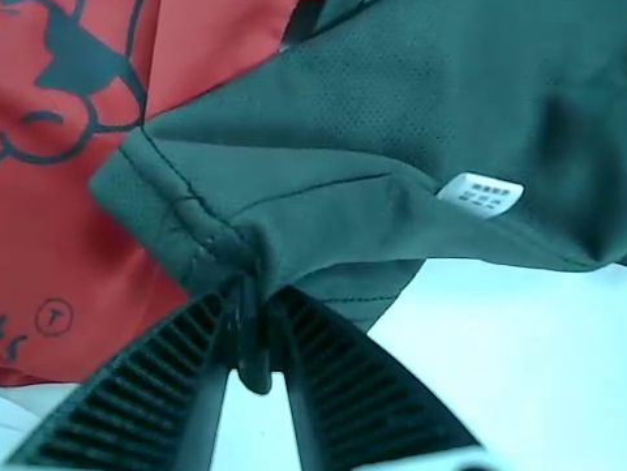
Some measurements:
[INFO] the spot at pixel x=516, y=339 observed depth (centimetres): 19.1
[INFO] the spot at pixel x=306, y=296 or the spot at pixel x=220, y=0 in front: spot at pixel x=306, y=296
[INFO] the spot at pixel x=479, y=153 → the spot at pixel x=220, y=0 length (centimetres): 8.0
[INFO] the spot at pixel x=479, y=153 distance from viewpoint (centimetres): 16.2
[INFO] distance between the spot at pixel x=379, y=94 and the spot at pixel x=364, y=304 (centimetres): 6.0
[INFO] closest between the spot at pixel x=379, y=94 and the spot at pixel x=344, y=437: spot at pixel x=344, y=437
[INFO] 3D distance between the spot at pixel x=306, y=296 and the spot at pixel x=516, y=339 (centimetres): 9.6
